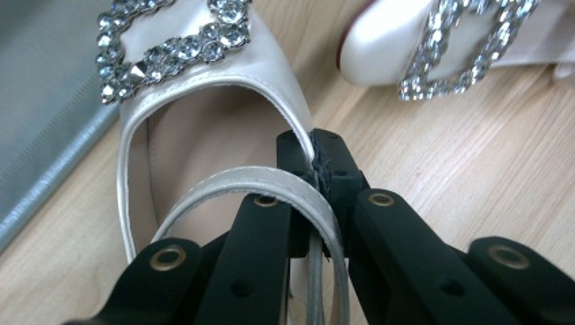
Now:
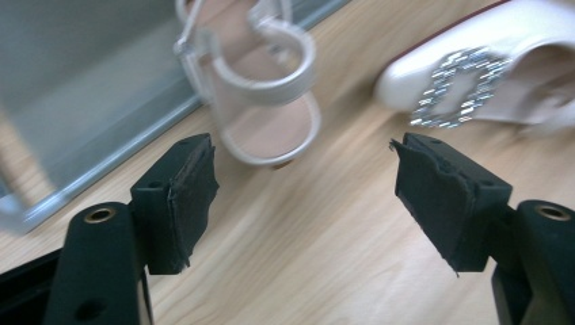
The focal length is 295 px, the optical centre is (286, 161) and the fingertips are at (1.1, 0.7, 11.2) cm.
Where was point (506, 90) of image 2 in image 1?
[534, 18]
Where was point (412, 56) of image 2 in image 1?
[385, 4]
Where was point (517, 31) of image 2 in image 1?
out of view
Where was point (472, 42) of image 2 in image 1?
out of view
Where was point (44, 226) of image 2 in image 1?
out of view
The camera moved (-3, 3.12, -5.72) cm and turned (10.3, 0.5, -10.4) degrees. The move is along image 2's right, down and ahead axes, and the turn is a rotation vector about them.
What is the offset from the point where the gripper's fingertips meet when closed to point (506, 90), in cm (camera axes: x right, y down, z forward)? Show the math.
In image 1: (534, 18)
Lens distortion: small
With the camera's turn undone = (534, 18) rotated by (-10.3, -0.5, 10.4) degrees = (532, 122)
Disparity in y = 122 - 90 = 32 px
Pixels from centre = 122 - 161 = -39 px
Depth = (focal length * move down - pixels from centre * move ahead) / disparity = (295 * 3.12 - (-39) * (-5.72)) / 32 = (920.4 - 223.08) / 32 = 697.32 / 32 = 21.8 cm
Right of the camera: about 16.5 cm
Down from the camera: about -5.4 cm
Offset = (right, down, depth) - fingertips = (16.5, -5.4, 21.8) - (1.1, 0.7, 11.2) = (15.4, -6.1, 10.6) cm
Between the fingers? no
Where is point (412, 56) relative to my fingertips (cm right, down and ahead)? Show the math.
In image 1: (385, 4)
Lens distortion: small
With the camera's turn undone = (385, 4) rotated by (-10.3, -0.5, 10.4) degrees = (396, 85)
Disparity in y = 85 - 56 = 29 px
Pixels from centre = 85 - 161 = -76 px
Depth = (focal length * move down - pixels from centre * move ahead) / disparity = (295 * 3.12 - (-76) * (-5.72)) / 29 = (920.4 - 434.72) / 29 = 485.68 / 29 = 16.7 cm
Right of the camera: about 7.3 cm
Down from the camera: about -6.1 cm
Offset = (right, down, depth) - fingertips = (7.3, -6.1, 16.7) - (1.1, 0.7, 11.2) = (6.2, -6.8, 5.5) cm
Between the fingers? no
